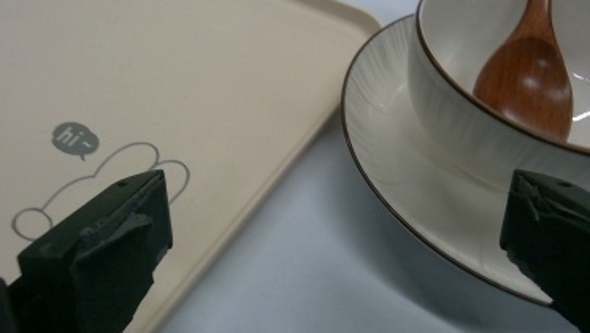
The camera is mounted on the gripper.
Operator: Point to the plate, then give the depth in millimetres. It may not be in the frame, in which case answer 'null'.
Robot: 414,202, 160 mm
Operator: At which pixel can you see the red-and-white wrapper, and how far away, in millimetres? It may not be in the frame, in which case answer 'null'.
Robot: null
